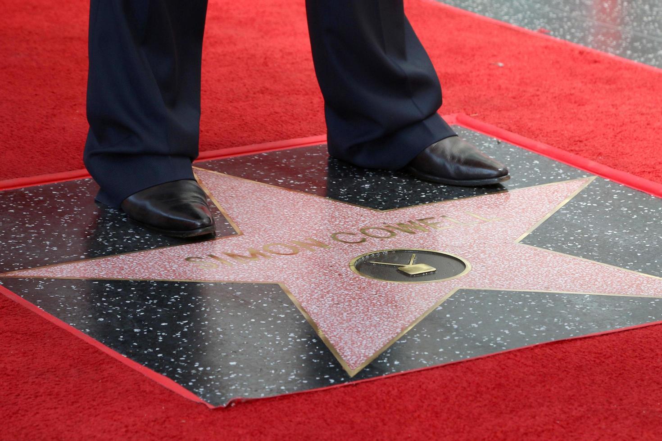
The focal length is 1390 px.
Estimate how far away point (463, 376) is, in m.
1.42
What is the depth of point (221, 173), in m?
1.98
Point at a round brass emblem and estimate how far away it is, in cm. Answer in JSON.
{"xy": [410, 266], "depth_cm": 165.8}
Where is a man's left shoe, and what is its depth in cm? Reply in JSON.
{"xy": [457, 164], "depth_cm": 193.5}
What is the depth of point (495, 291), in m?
1.60
